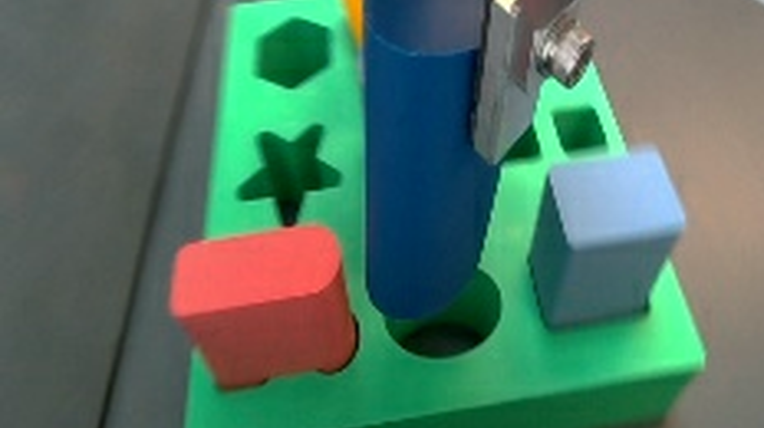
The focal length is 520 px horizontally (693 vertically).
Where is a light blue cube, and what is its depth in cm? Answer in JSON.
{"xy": [614, 241], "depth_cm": 20.0}
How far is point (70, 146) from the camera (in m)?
0.303
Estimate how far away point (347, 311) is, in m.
0.217
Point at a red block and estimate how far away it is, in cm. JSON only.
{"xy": [265, 304], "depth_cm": 19.1}
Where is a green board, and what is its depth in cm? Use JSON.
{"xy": [660, 363], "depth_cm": 22.7}
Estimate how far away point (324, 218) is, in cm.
26.9
